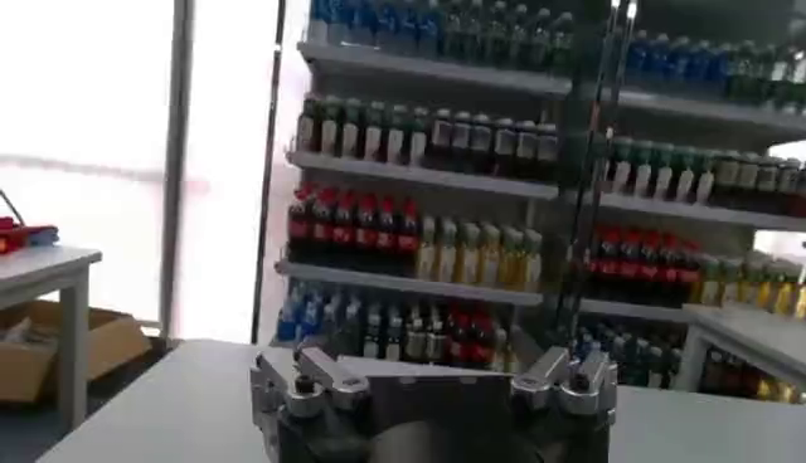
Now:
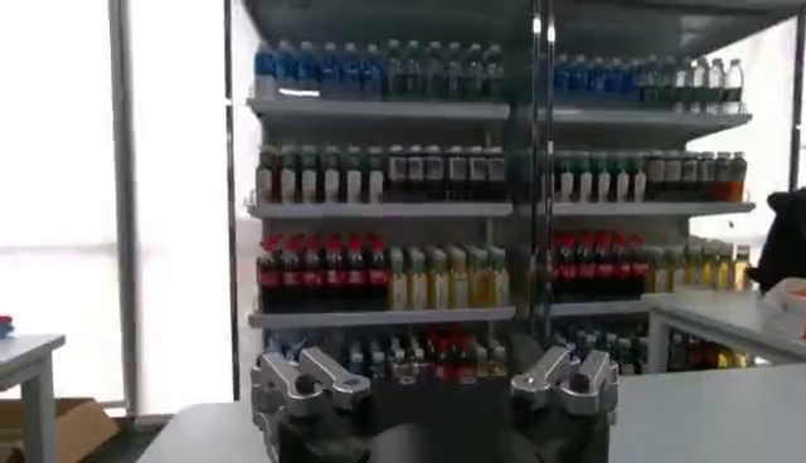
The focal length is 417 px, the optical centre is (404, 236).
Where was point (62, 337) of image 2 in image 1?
[98, 254]
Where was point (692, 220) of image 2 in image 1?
[758, 233]
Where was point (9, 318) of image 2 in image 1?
[55, 229]
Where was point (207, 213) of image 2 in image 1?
[250, 156]
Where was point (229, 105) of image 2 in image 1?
[278, 50]
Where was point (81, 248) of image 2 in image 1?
[132, 174]
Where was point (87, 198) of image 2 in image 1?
[142, 126]
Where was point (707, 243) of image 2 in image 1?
[771, 261]
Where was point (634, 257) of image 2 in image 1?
[683, 263]
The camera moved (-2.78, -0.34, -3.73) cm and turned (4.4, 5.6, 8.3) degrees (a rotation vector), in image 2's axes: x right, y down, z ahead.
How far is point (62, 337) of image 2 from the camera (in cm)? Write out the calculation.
In image 1: (98, 254)
Lens distortion: small
Without the rotation = (98, 254) rotated by (-4.4, -5.6, -8.3) degrees = (35, 340)
Disparity in x = 35 - 62 = -27 px
Pixels from centre = 35 - 404 = -369 px
Depth = (focal length * move right - pixels from centre * move ahead) / disparity = (417 * (-2.78) - (-369) * (-3.73)) / (-27) = (-1159.26 - 1376.37) / (-27) = -2535.63 / (-27) = 93.9 cm
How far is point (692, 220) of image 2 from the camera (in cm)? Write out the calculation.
In image 1: (758, 233)
Lens distortion: small
Without the rotation = (758, 233) rotated by (-4.4, -5.6, -8.3) degrees = (691, 219)
Disparity in x = 691 - 692 = -1 px, too small to triangulate
Estimated depth ~ 191.8 cm
